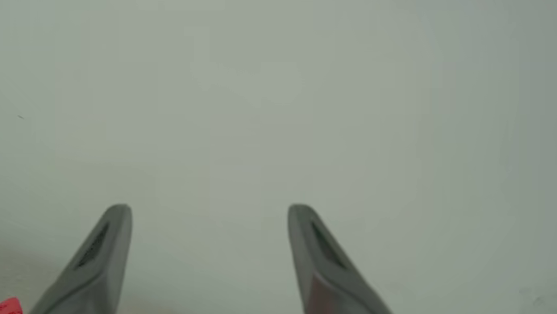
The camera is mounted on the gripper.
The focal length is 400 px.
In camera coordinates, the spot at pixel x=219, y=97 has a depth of 581 mm.
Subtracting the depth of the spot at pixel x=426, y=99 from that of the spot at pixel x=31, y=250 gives 108 mm.
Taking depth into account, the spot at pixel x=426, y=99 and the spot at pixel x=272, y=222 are 262 mm apart.
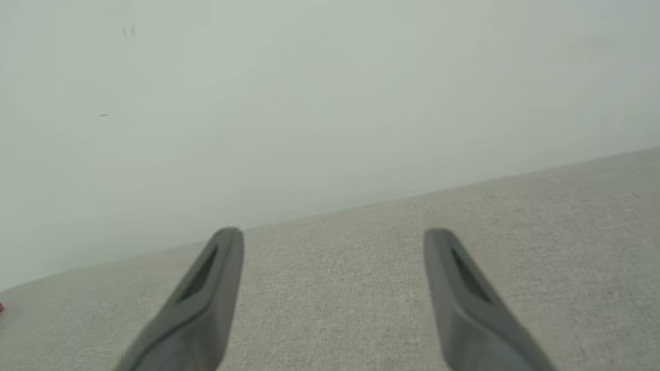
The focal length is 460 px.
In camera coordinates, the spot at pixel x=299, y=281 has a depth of 380 mm.
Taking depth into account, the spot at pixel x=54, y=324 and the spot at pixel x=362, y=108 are 439 mm apart.
